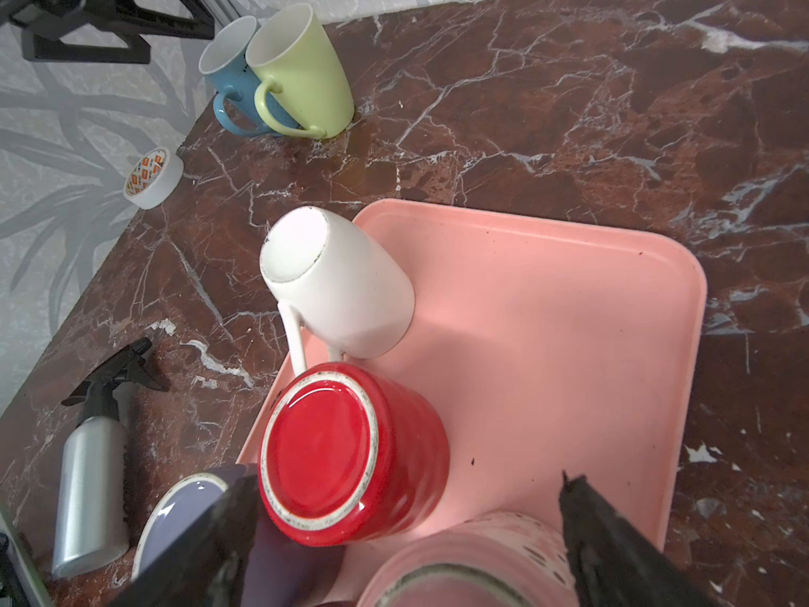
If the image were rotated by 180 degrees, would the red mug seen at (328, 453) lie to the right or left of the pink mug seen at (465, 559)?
right
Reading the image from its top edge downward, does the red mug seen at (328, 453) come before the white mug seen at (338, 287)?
no
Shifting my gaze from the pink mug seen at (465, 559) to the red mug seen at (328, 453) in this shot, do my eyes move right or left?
left
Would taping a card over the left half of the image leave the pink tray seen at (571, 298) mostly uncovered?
yes
